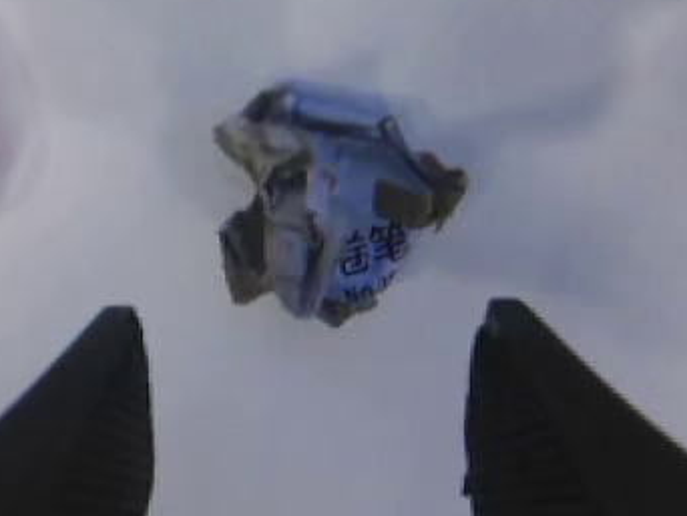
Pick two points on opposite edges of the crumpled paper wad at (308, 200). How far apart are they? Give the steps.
Actual size ≈ 3.9 cm
Edges: (231, 292), (389, 105)
Apparent size = √((389 - 231)² + (292 - 105)²) = 245 px
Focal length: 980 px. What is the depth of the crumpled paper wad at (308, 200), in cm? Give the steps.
Distance = focal length · actual size / apparent size = 980 · 3.9 / 245 = 15.6 cm
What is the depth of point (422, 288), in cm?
16.8
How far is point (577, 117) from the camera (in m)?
0.157
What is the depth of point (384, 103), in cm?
15.8
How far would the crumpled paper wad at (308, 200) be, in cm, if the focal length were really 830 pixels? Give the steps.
Distance = focal length · actual size / apparent size = 830 · 3.9 / 245 = 13.2 cm
